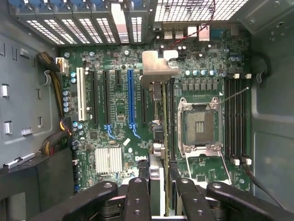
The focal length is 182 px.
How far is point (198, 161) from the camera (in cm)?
31.4
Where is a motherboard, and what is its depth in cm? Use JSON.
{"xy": [114, 138], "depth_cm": 30.4}
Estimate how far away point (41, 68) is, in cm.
25.4
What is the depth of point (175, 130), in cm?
30.9
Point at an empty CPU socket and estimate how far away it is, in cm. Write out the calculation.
Location: (198, 127)
Edges: (198, 103), (200, 154)
Size in the image = sqrt((200 - 198)^2 + (154 - 103)^2) = 51 px
True size ≈ 8.6 cm
Distance = focal length * true size / size in the image = 182 * 8.6 / 51 = 30.7 cm
